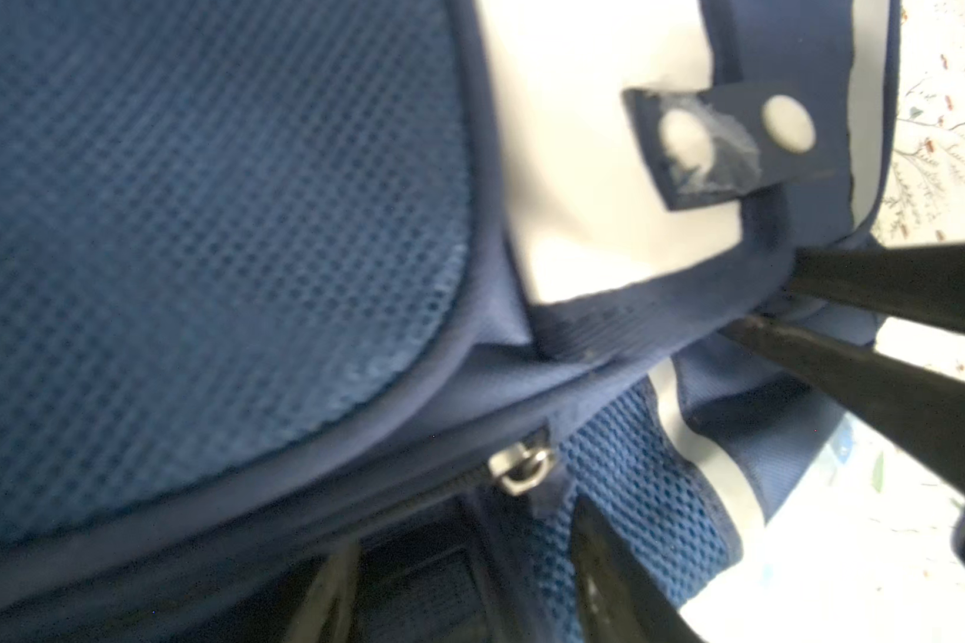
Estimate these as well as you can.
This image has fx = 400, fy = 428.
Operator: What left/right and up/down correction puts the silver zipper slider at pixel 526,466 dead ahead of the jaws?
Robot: Right 0.013 m and up 0.026 m.
